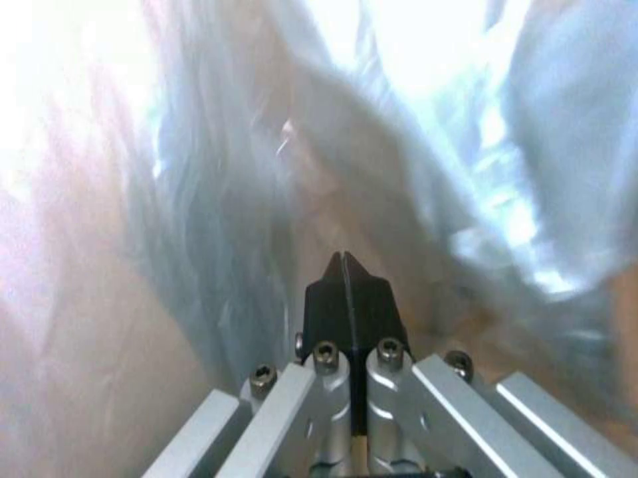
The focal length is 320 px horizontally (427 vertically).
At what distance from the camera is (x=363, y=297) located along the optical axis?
11.2 cm
